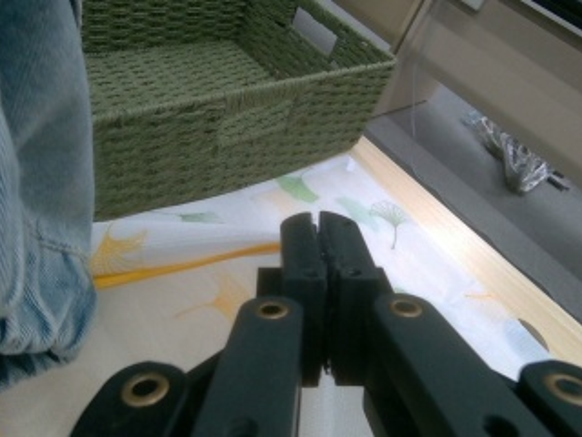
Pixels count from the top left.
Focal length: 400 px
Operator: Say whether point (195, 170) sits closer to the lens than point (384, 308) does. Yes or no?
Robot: No
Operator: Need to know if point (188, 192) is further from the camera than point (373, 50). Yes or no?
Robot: No
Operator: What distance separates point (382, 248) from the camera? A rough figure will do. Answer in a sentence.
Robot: Relative to the camera, point (382, 248) sits at a depth of 396 mm.
